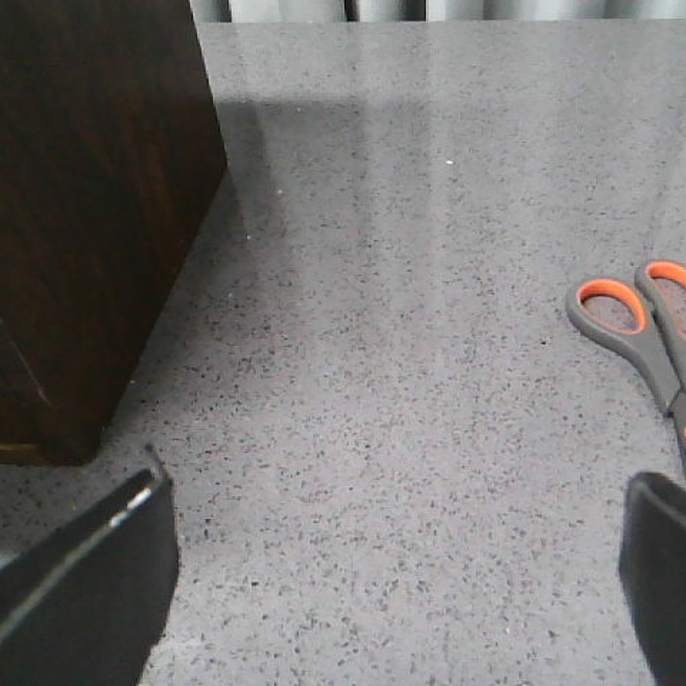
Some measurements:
Report the distance the scissors lies ahead of the fingertips along the gripper's heading. [mm] Tell me briefly.
Answer:
It's 210 mm.
By how much, and which way, is the scissors off to the side of the gripper? [mm] Tell me briefly.
Answer:
Something like 132 mm right.
